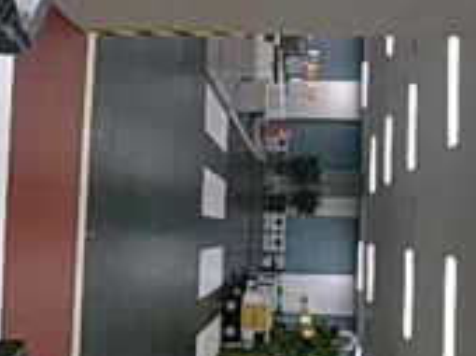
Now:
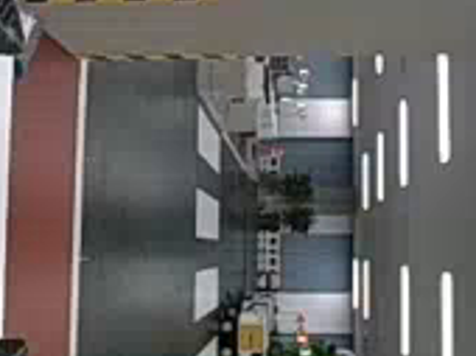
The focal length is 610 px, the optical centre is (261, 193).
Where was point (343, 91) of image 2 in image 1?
[353, 72]
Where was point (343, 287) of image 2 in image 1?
[347, 269]
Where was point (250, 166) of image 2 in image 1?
[258, 146]
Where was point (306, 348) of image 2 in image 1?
[309, 329]
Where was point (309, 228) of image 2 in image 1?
[315, 210]
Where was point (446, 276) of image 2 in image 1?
[450, 260]
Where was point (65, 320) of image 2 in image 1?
[70, 293]
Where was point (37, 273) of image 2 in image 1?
[43, 246]
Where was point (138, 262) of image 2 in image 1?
[143, 238]
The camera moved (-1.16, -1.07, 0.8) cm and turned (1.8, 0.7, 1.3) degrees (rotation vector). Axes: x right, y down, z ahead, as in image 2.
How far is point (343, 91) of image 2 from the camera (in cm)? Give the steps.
Same point in image 1: (353, 72)
Lens distortion: small
With the camera's turn undone = (353, 72) rotated by (-1.8, -0.7, -1.3) degrees = (342, 90)
Parallax in x = 342 - 343 = -1 px, too small to triangulate
Depth: about 1147.3 cm
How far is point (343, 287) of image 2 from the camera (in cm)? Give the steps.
Same point in image 1: (347, 269)
Lens distortion: small
With the camera's turn undone = (347, 269) rotated by (-1.8, -0.7, -1.3) degrees = (342, 287)
Parallax in x = 342 - 343 = -1 px, too small to triangulate
Depth: about 1144.8 cm
